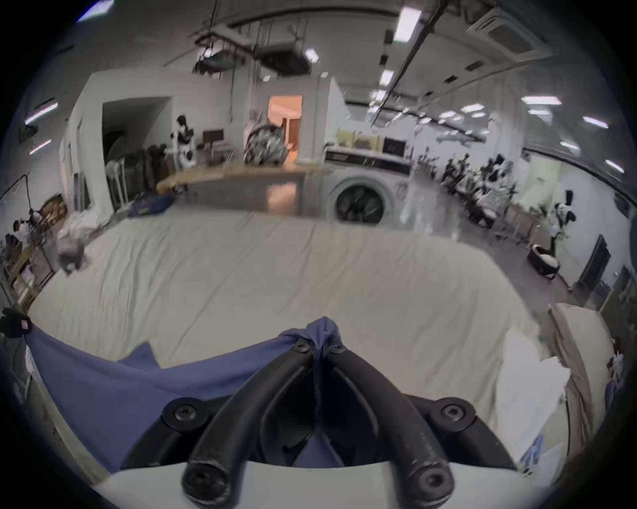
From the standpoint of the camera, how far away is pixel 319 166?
109.1cm

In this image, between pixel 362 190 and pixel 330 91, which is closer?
pixel 362 190

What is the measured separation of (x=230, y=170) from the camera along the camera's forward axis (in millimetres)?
909

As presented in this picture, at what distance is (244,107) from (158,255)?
19.817ft

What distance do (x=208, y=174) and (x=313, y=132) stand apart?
548.9 centimetres

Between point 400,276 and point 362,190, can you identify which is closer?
point 400,276

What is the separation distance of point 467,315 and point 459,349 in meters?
0.126

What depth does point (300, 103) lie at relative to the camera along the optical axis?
4.657 meters

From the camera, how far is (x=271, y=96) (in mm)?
4620

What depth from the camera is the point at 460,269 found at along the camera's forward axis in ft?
1.842

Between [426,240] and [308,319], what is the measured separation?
0.621m

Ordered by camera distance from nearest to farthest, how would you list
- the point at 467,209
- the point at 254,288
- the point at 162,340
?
1. the point at 162,340
2. the point at 254,288
3. the point at 467,209

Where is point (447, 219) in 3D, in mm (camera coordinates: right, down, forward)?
(2425, -670, 2985)

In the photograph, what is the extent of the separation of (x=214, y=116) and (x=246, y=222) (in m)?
5.846

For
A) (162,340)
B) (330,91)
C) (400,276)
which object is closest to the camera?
(162,340)

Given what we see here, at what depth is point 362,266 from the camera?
0.540m

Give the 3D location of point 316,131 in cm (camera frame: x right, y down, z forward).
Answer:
(-7.2, -384.1, 509.0)

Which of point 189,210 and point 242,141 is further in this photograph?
point 242,141

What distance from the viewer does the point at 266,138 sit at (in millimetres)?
967

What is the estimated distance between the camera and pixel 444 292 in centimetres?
46.2

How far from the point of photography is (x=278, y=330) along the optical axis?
1.155 feet

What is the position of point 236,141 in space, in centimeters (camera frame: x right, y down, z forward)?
(-252.2, -350.7, 480.3)

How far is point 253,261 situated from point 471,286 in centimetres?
70.0
